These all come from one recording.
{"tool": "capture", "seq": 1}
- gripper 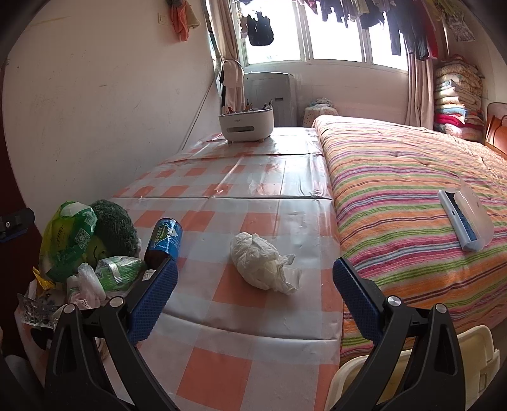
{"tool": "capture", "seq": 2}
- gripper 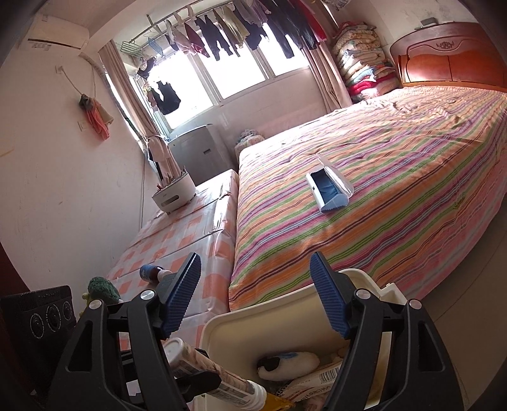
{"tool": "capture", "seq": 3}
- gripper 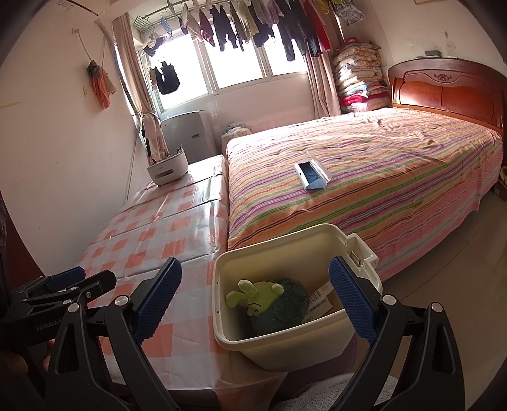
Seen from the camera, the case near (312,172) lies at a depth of 50.6 centimeters.
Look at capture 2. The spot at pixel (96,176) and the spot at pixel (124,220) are 34.3 centimeters apart.
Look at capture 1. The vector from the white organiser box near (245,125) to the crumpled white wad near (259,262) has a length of 59.3 centimeters.
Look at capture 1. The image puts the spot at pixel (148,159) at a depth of 81.1 centimeters.
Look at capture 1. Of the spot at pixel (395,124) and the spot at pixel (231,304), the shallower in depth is the spot at pixel (231,304).
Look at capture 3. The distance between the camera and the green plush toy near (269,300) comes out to 26.9 centimeters.
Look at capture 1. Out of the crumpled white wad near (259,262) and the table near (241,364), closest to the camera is the table.
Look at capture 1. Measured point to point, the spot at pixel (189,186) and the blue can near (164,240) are 24.2 centimeters apart.
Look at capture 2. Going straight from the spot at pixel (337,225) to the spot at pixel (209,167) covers 202.6 centimeters.
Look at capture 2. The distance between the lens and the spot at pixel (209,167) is 214.4 centimeters.
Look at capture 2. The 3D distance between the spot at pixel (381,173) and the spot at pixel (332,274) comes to 33.4 centimeters.
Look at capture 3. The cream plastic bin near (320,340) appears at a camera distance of 20.4 centimeters.
